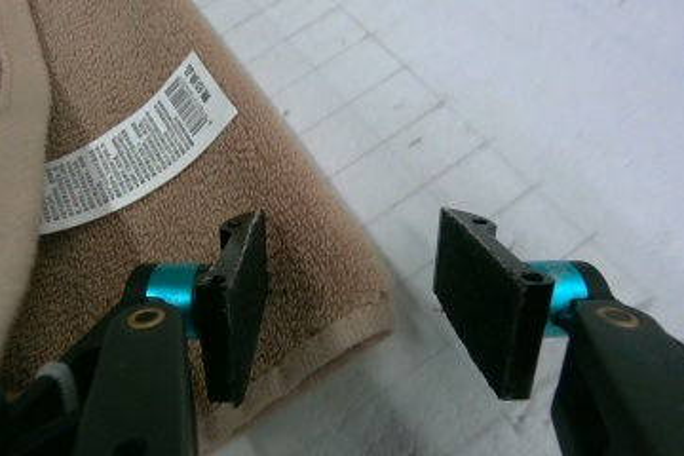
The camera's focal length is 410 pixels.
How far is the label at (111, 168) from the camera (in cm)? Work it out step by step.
Real size ≈ 6.6 cm
Opposite edges: (40, 224), (219, 86)
Size in the image = √((219 - 40)² + (224 - 86)²) = 226 px
Distance from the camera = focal length × real size / size in the image = 410 × 6.6 / 226 = 12.0 cm
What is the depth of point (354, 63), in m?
0.14
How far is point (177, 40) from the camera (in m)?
0.14
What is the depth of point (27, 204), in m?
0.12
